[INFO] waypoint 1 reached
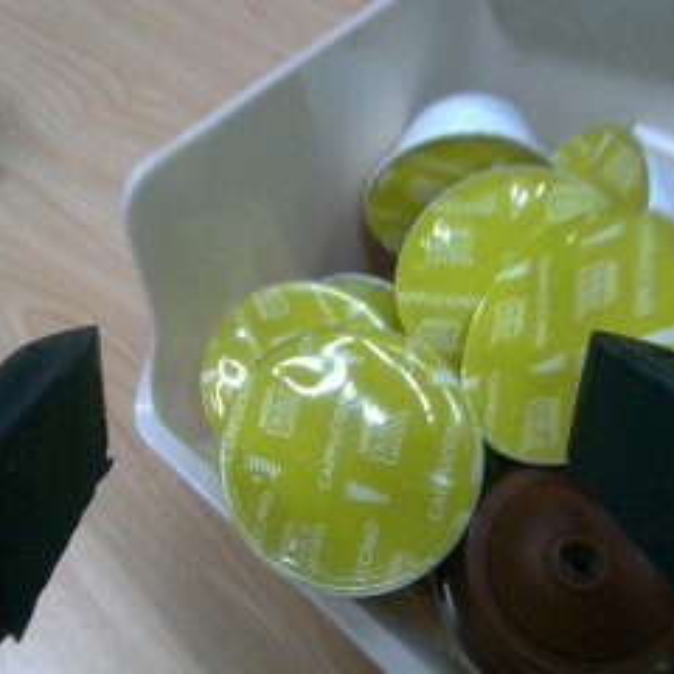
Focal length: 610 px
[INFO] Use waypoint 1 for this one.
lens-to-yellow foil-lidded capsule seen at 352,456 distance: 0.121 m
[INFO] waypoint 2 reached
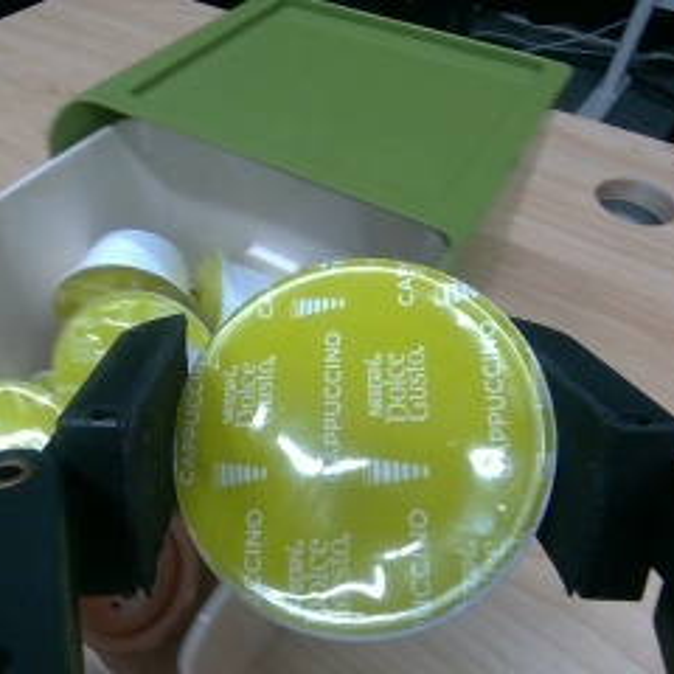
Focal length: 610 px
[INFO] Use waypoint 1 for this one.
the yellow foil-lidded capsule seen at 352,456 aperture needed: 0.053 m
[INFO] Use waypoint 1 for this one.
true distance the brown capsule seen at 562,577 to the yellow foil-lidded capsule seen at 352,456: 0.042 m
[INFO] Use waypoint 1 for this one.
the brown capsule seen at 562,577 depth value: 0.102 m
